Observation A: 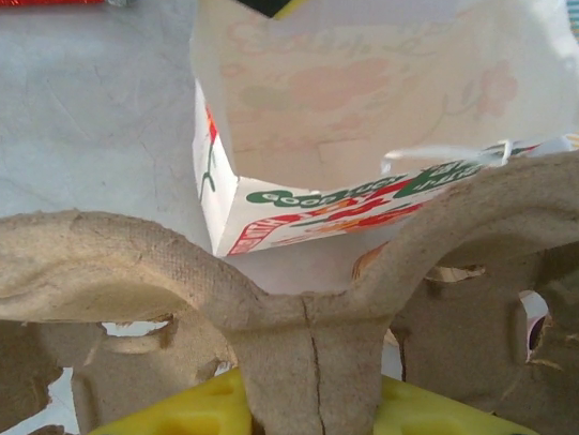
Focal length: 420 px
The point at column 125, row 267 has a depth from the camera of 6.8cm.
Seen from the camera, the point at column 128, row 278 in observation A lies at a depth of 7.3cm.
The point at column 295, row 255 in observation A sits 48.1cm from the camera.
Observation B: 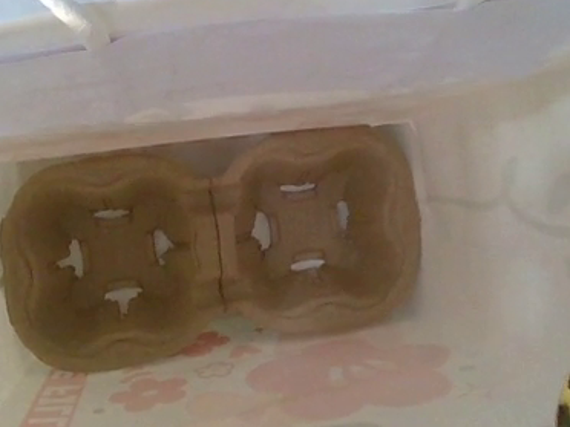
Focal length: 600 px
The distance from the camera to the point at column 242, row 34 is 10.2cm.
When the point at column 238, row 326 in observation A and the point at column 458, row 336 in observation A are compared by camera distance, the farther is the point at column 458, row 336 in observation A.
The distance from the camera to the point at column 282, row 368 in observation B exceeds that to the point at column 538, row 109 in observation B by 7.8cm.
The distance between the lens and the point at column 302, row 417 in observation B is 23.6cm.
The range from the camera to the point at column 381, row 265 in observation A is 6.6cm.
